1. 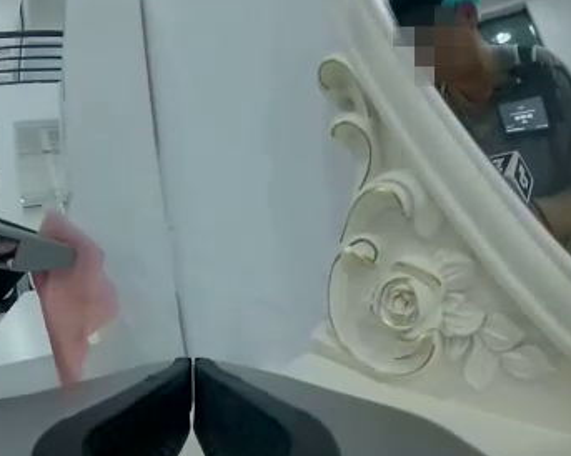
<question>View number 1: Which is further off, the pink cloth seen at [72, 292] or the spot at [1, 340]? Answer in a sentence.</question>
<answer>The farther one is the spot at [1, 340].</answer>
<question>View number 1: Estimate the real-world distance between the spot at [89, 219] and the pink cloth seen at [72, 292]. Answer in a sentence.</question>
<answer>It comes to 0.430 meters.</answer>
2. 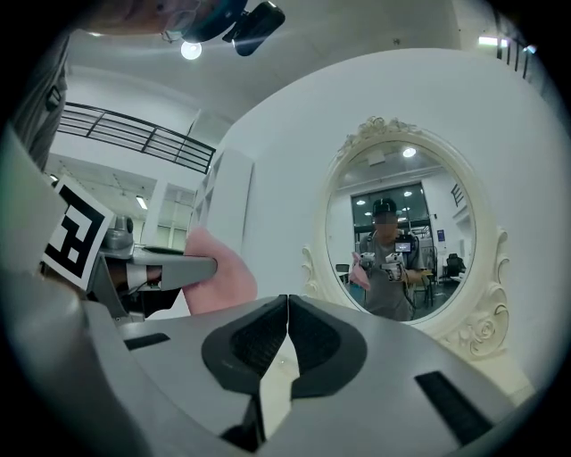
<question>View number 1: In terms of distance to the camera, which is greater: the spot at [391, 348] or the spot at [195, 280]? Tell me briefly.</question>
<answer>the spot at [195, 280]</answer>
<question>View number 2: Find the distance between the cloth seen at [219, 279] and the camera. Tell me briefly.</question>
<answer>Estimated at 0.171 meters.</answer>
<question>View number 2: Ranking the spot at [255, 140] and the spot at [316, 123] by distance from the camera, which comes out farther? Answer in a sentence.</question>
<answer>The spot at [255, 140] is further.</answer>
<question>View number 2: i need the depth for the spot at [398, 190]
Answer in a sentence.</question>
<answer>The depth is 0.334 meters.</answer>
